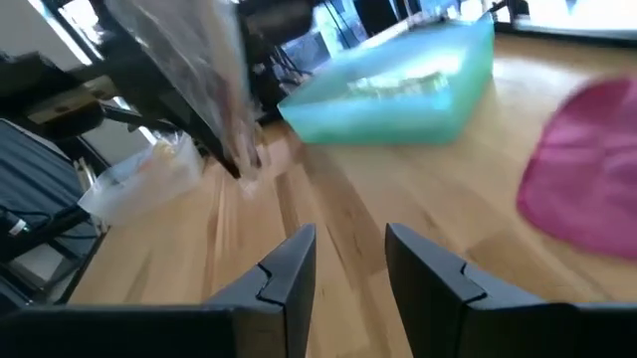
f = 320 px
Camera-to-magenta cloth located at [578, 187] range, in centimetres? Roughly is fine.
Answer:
approximately 24 centimetres
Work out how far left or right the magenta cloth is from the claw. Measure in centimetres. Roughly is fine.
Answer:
right: 18 centimetres
